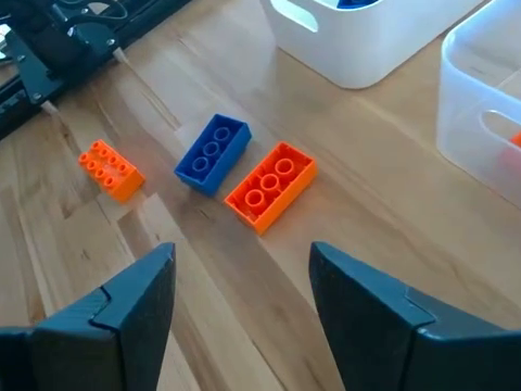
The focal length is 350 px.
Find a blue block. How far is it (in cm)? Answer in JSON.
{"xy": [212, 156], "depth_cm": 28.6}
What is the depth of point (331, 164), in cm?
27.0
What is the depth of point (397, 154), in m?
0.256
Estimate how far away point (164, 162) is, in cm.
32.7
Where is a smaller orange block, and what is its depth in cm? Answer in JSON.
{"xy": [117, 177], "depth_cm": 31.0}
